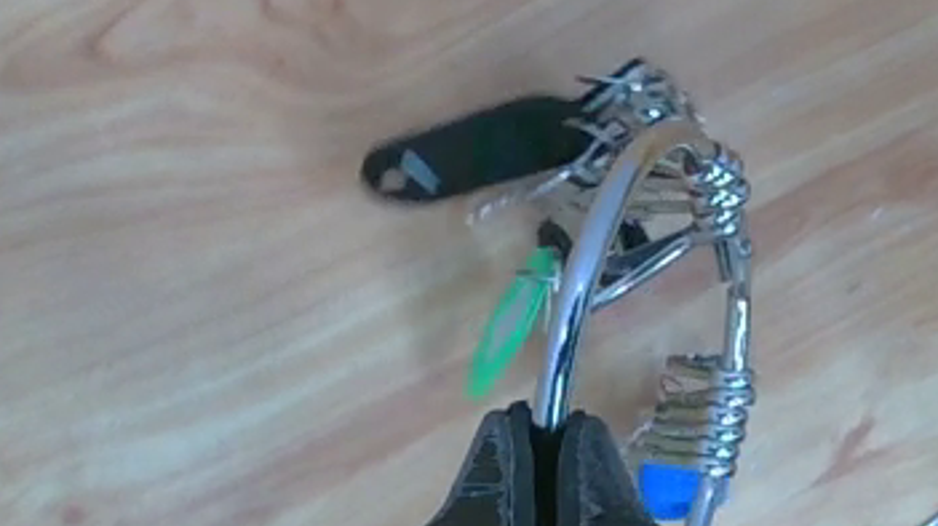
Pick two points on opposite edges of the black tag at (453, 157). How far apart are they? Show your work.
Physical size ≈ 5.5 cm
Edge pixels: (365, 183), (586, 119)
Size in pixels = √((586 − 365)² + (183 − 119)²) = 230 px
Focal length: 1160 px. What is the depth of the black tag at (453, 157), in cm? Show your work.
Distance = focal length × physical size / size in pixels = 1160 × 5.5 / 230 = 27.7 cm
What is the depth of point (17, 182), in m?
0.264
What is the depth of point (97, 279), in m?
0.269
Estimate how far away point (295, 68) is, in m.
0.272
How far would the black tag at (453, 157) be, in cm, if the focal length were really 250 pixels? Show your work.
Distance = focal length × physical size / size in pixels = 250 × 5.5 / 230 = 6.0 cm
